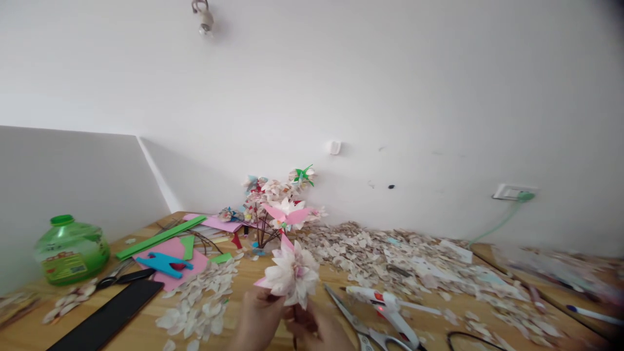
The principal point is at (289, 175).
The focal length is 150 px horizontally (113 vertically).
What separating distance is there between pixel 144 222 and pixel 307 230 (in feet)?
2.43

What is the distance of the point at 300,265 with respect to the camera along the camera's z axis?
22.2cm

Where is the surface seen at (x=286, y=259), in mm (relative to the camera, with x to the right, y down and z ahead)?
(-4, 156, 216)

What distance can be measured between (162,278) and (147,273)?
0.05 meters

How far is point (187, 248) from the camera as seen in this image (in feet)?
1.54

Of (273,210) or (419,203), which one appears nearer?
(273,210)

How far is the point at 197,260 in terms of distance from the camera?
43.2 cm

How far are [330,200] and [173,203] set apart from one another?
2.309 ft

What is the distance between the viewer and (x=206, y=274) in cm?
39.0

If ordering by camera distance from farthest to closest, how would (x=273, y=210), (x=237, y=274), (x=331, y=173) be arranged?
(x=331, y=173), (x=237, y=274), (x=273, y=210)

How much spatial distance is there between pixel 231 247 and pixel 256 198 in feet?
0.71

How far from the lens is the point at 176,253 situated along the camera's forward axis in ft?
1.46

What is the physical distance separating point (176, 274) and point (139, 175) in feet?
1.85

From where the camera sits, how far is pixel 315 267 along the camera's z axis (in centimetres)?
24.0

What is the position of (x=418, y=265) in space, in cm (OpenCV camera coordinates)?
(38.5, 35.7, 46.1)

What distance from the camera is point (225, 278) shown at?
0.39 m

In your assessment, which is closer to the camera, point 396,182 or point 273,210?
point 273,210

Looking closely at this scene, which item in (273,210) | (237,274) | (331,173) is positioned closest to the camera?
(273,210)

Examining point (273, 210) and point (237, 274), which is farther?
point (237, 274)

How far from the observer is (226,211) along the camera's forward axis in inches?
23.60

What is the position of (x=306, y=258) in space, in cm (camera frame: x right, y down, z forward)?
(2.6, 16.7, 23.4)

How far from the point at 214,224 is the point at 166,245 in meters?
0.15

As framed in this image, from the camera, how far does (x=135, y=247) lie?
468 millimetres
